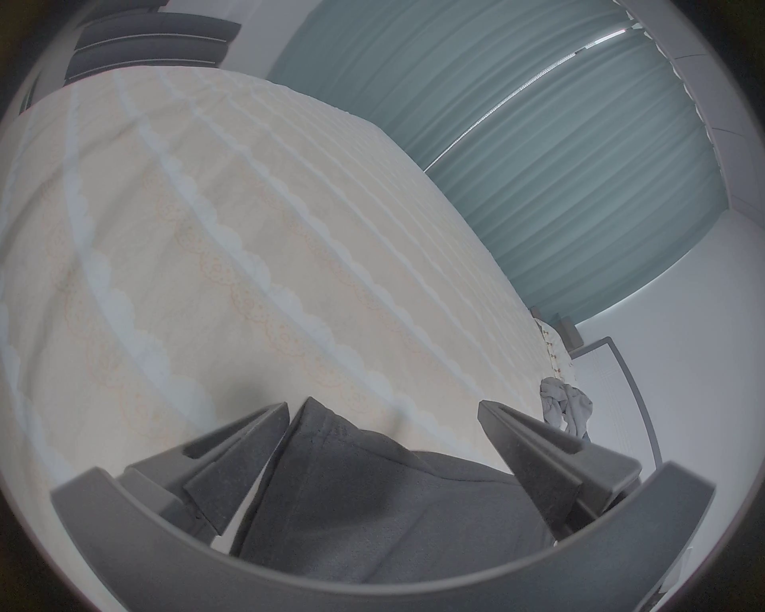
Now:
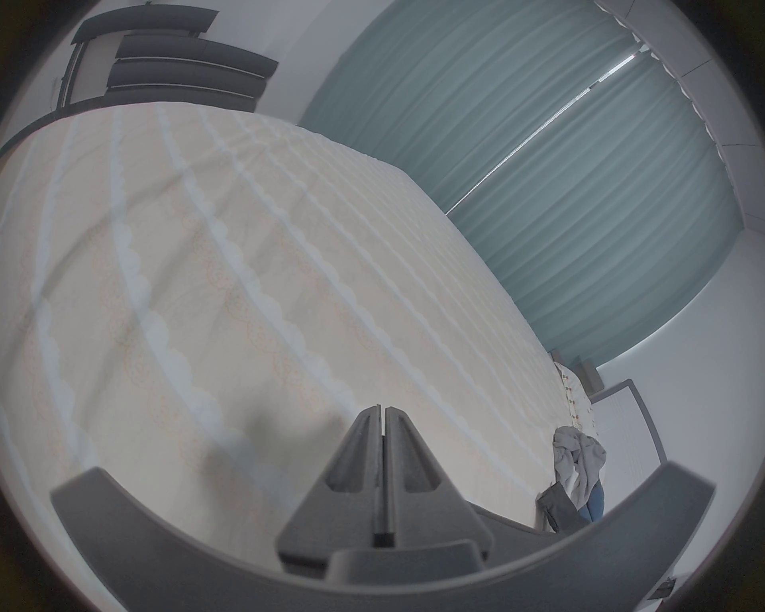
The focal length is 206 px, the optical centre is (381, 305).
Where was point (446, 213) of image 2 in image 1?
[424, 170]
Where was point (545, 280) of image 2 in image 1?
[524, 238]
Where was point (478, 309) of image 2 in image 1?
[460, 258]
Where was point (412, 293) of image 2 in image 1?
[392, 233]
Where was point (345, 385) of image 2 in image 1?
[321, 321]
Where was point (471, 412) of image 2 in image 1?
[462, 356]
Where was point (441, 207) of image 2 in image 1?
[418, 163]
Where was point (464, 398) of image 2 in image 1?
[454, 341]
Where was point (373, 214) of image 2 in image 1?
[346, 158]
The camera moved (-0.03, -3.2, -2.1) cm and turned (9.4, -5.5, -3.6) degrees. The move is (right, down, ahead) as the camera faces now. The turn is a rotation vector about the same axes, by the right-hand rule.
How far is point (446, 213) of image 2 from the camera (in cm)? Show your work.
Same point in image 1: (424, 170)
Lens distortion: too large to triangulate
Depth: about 135.3 cm
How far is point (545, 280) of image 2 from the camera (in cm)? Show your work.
Same point in image 1: (524, 238)
Lens distortion: too large to triangulate
Depth: about 119.5 cm
